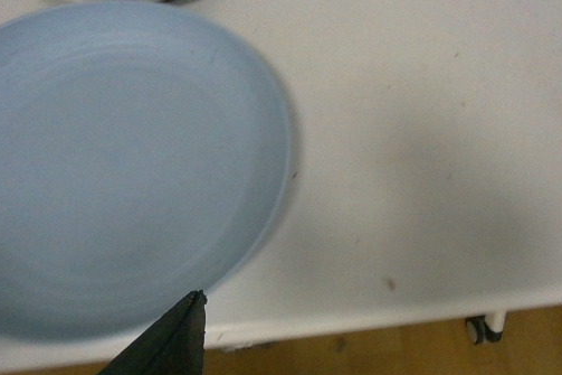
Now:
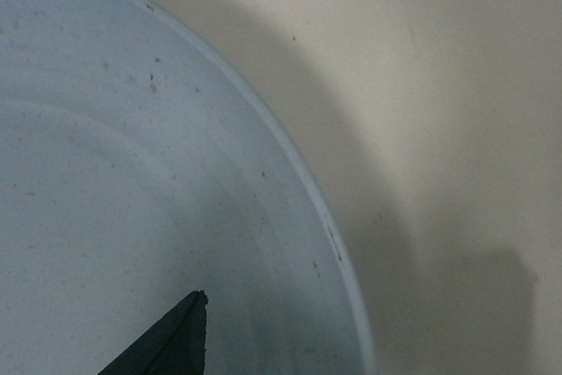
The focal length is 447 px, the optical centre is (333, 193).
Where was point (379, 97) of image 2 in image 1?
[301, 78]
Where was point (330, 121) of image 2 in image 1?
[283, 83]
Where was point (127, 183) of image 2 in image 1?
[204, 94]
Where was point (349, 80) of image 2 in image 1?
[290, 71]
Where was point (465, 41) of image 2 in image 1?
[332, 64]
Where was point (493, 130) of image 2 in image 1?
[340, 92]
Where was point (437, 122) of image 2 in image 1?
[321, 87]
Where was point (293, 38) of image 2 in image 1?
[271, 56]
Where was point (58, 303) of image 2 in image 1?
[172, 132]
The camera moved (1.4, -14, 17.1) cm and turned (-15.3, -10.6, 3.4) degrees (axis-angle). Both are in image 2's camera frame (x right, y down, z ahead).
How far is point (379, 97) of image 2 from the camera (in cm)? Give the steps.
Same point in image 1: (301, 78)
Lens distortion: small
Corrected for the turn = (301, 78) rotated by (15.3, 10.6, -3.4) degrees = (374, -63)
Parallax in y = -63 - 97 = -160 px
Pixels from centre = -63 - 193 = -256 px
Depth = (focal length × move down - pixels from centre × move ahead) / parallax = (447 × (-14) - (-256) × 17.1) / (-160) = (-6258 - (-4377.6)) / (-160) = -1880.4 / (-160) = 11.8 cm
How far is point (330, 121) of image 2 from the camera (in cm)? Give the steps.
Same point in image 1: (283, 83)
Lens distortion: small
Corrected for the turn = (283, 83) rotated by (15.3, 10.6, -3.4) degrees = (355, -54)
Parallax in y = -54 - 121 = -175 px
Pixels from centre = -54 - 193 = -247 px
Depth = (focal length × move down - pixels from centre × move ahead) / parallax = (447 × (-14) - (-247) × 17.1) / (-175) = (-6258 - (-4223.7)) / (-175) = -2034.3 / (-175) = 11.6 cm
